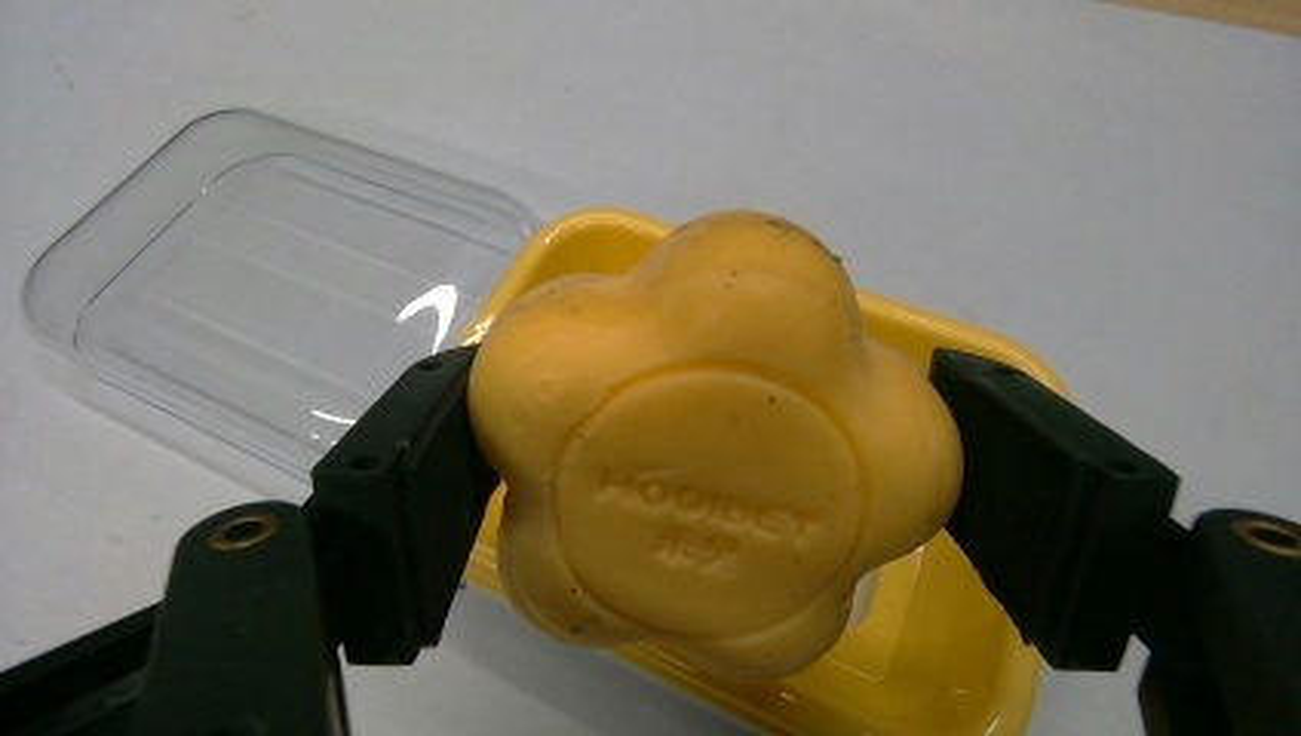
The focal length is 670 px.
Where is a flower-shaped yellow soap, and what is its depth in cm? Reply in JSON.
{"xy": [719, 440], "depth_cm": 7.0}
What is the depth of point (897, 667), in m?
0.138
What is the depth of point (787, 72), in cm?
24.6
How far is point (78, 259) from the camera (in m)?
0.213
